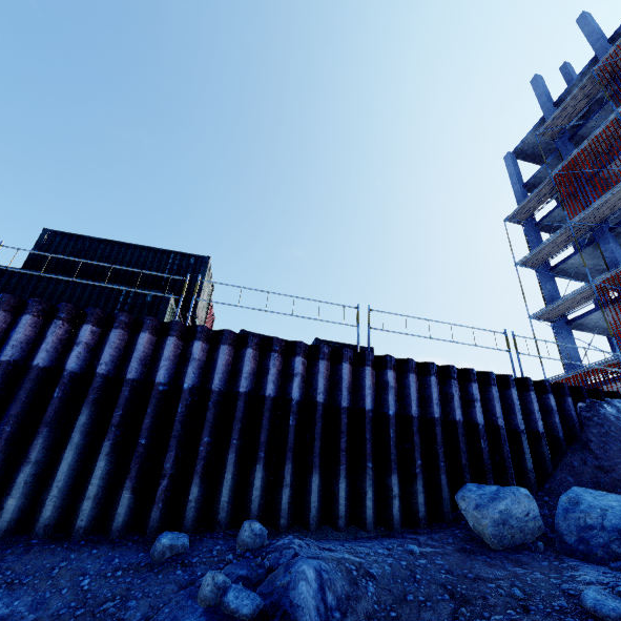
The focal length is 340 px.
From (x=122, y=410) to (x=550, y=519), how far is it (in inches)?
293

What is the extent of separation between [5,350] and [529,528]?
8839 mm

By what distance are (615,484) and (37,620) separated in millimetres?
8733

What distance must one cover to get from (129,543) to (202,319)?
9.96m

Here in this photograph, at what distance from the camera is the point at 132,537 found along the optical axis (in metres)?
4.89

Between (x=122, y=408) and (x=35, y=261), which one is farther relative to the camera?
(x=35, y=261)

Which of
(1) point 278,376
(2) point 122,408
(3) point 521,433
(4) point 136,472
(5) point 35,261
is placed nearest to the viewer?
(4) point 136,472

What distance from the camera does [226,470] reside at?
557 cm

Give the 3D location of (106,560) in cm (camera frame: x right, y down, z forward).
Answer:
(-273, 336, 436)

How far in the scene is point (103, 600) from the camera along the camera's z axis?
370 cm

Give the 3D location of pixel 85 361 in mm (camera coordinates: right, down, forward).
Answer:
(-4048, 946, 5968)

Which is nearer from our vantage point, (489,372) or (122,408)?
(122,408)

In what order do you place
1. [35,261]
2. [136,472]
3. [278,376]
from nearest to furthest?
1. [136,472]
2. [278,376]
3. [35,261]

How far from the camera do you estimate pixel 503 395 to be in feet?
25.1

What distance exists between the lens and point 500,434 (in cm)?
705

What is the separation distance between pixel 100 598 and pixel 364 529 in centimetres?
387

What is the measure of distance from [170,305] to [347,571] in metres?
9.23

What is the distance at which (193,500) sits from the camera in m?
5.26

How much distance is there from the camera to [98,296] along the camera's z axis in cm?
1027

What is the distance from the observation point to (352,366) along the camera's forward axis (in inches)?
282

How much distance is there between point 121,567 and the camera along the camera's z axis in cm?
423

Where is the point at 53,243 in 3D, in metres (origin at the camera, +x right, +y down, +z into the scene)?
(-9.48, -2.43, 12.32)

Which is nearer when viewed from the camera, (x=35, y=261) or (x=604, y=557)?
(x=604, y=557)
